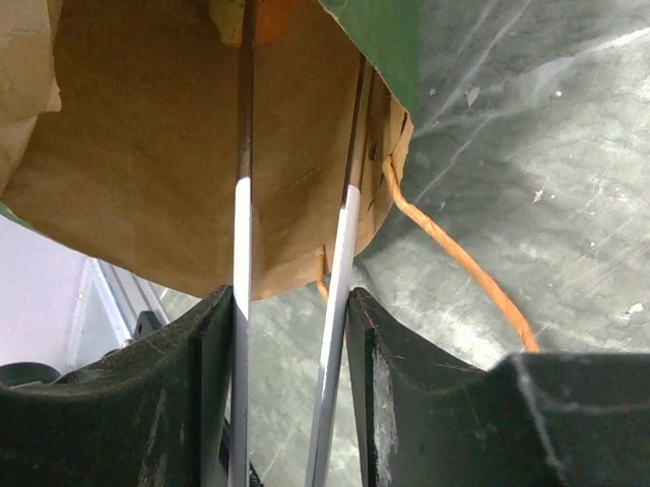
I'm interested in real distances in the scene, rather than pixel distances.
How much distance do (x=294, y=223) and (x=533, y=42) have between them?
0.12 meters

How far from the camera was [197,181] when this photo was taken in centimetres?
24.5

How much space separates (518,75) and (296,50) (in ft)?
0.41

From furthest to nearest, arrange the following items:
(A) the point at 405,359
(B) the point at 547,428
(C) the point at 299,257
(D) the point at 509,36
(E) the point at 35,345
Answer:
1. (E) the point at 35,345
2. (C) the point at 299,257
3. (D) the point at 509,36
4. (A) the point at 405,359
5. (B) the point at 547,428

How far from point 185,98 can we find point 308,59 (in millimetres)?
79

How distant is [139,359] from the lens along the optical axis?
8.3 cm

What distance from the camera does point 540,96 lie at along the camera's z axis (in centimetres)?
15.9

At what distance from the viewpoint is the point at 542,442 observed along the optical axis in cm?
3.2

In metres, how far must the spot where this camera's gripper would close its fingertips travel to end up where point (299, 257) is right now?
0.06

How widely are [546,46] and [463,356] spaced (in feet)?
0.39

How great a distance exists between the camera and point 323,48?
230 millimetres

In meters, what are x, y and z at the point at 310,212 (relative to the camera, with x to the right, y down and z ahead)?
(-0.007, -0.015, 0.215)

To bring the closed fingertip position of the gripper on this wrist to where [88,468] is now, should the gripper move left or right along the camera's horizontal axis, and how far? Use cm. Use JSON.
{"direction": "left", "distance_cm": 1.9}

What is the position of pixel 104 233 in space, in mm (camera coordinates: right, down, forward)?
(-97, -4, 188)

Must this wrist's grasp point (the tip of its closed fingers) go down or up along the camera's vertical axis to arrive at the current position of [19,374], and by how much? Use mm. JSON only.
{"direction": "down", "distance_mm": 67}

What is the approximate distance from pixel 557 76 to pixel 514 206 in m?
0.05

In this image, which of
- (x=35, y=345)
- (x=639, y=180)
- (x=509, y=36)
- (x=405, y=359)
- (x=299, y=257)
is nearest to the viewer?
(x=405, y=359)

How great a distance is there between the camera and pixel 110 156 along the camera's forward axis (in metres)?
0.21

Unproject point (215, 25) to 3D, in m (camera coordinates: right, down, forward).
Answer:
(-0.071, -0.140, 0.279)

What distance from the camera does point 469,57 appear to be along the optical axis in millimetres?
180

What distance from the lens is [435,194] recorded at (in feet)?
0.62

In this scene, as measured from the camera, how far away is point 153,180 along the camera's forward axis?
22.9cm

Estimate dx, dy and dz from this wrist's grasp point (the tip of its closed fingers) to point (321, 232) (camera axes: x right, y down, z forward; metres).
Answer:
(0.009, -0.023, 0.060)

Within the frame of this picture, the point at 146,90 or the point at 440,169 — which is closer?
the point at 440,169

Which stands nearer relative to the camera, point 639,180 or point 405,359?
point 405,359

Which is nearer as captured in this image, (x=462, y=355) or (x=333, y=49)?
(x=462, y=355)

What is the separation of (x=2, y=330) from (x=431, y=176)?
1.879 feet
